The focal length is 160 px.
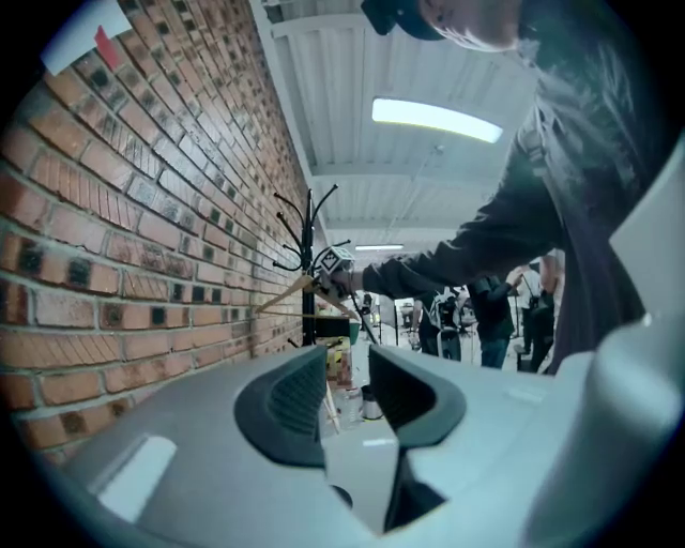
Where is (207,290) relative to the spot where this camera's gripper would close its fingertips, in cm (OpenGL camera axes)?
(-40.9, -0.3, -27.5)

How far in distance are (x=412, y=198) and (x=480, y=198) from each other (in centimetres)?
130.5

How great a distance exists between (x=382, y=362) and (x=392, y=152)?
2384 mm

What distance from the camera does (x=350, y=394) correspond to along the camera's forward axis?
1228 millimetres

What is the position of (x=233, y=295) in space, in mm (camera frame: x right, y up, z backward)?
(-398, -89, -509)

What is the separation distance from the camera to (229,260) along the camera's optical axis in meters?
0.492

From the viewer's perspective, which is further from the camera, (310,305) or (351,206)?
(351,206)

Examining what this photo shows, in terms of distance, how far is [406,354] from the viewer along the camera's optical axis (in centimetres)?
7.8

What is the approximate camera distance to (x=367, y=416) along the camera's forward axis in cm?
119.2

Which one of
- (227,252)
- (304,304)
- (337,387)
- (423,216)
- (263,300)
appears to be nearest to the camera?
(227,252)

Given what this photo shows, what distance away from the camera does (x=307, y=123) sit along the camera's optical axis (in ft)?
4.496

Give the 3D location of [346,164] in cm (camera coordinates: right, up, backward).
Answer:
(2.3, 147.4, -197.8)

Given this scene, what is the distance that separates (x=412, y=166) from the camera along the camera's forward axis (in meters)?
1.949

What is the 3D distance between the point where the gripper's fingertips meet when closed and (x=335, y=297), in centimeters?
38.2

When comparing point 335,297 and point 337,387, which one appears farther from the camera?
point 337,387

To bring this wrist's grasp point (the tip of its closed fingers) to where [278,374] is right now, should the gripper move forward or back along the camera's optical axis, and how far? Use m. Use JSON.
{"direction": "back", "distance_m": 0.049}

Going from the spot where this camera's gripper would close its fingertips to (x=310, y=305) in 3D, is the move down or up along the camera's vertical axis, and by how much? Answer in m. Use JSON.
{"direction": "down", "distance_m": 0.080}

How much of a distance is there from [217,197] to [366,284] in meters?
0.547

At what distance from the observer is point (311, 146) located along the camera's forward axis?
5.515ft

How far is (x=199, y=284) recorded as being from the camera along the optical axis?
0.357 m

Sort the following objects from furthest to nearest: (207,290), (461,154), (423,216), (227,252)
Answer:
1. (423,216)
2. (461,154)
3. (227,252)
4. (207,290)

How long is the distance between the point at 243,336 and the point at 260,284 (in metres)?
0.254

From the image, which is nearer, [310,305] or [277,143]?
[310,305]

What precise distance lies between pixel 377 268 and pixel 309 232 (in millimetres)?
358

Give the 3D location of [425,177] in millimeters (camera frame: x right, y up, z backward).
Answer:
(1126, 1314, -1922)

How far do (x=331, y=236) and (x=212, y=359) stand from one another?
3433 millimetres

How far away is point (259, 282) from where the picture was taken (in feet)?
2.284
